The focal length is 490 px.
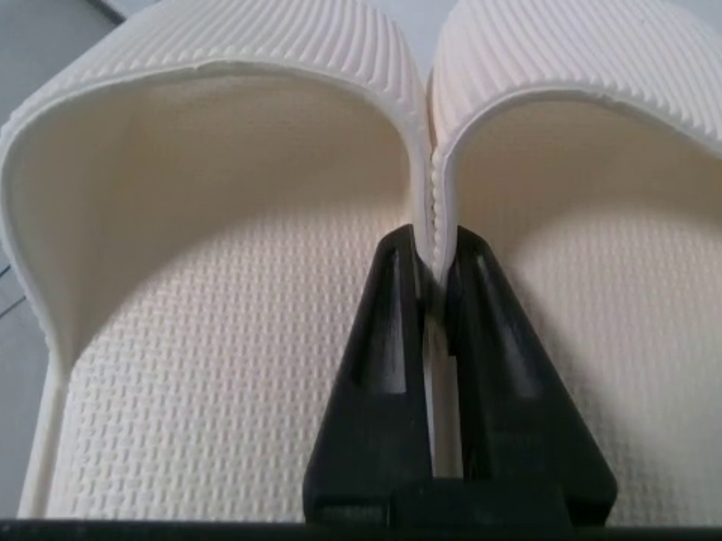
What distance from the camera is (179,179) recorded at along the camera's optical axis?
0.732 feet

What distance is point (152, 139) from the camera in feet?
0.70

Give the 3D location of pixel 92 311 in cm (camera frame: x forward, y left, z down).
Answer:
(18.5, 9.6, 1.5)

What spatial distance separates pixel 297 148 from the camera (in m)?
0.22

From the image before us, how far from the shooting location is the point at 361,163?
212mm

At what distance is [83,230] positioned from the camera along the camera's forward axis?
0.19m

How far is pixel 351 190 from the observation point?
0.710 feet

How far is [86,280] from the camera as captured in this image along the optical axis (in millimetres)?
194

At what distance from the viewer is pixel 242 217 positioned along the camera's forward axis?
0.22 meters

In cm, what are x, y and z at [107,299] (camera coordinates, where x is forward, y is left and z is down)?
(18.2, 9.0, 1.0)

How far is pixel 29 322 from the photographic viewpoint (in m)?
1.19

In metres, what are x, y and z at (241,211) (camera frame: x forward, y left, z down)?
(0.225, 0.053, -0.027)
